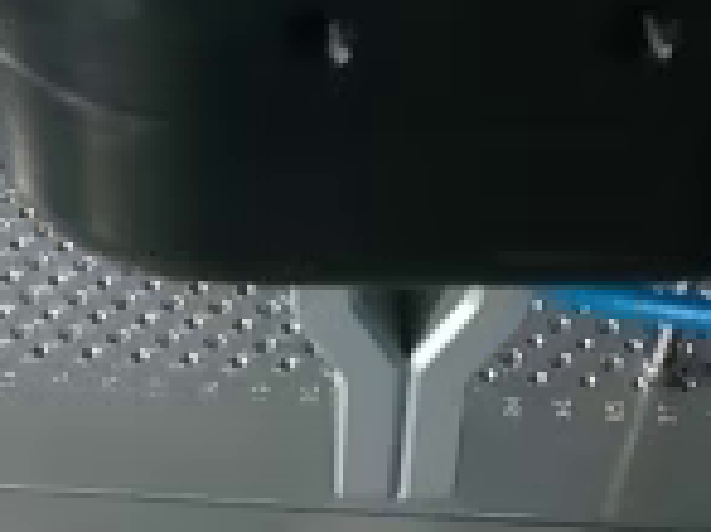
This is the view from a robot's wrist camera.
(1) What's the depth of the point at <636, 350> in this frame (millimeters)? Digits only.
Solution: 602
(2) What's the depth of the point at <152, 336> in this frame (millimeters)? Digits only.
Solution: 595
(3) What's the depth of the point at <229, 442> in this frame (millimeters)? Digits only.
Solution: 558
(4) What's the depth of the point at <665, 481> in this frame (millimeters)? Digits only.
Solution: 555
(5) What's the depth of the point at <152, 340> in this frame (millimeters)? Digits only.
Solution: 593
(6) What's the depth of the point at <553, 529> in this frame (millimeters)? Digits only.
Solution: 537
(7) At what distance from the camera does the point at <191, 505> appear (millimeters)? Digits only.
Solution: 536
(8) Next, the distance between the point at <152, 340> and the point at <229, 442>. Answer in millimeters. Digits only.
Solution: 62
